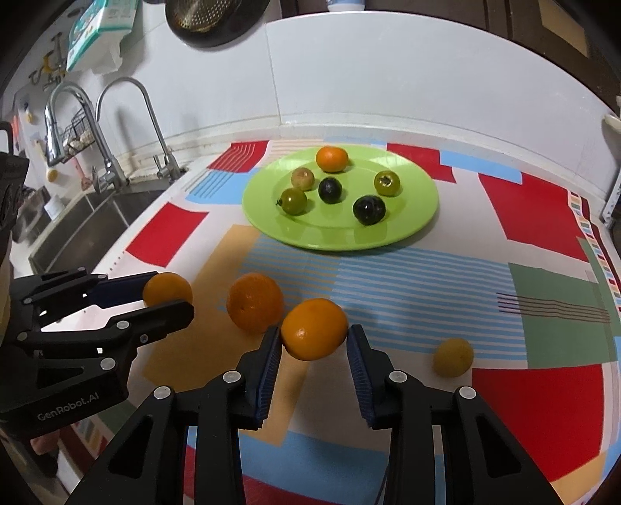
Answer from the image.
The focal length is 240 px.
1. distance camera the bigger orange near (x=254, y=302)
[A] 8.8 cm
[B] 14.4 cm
[B] 14.4 cm
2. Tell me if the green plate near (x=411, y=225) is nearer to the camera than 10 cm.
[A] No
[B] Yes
[A] No
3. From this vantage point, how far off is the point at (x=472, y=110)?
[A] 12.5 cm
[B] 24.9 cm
[B] 24.9 cm
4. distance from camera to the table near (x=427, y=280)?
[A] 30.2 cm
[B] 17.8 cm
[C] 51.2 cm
[B] 17.8 cm
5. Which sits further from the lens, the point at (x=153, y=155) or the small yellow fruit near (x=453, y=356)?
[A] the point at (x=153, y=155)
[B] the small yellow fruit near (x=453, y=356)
[A] the point at (x=153, y=155)
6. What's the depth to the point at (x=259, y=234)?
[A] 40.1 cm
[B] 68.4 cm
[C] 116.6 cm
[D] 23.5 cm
[D] 23.5 cm
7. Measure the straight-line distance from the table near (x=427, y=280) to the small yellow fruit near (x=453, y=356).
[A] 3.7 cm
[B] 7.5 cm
[B] 7.5 cm
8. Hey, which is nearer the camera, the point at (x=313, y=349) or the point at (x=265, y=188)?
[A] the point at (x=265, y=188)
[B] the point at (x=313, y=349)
[B] the point at (x=313, y=349)
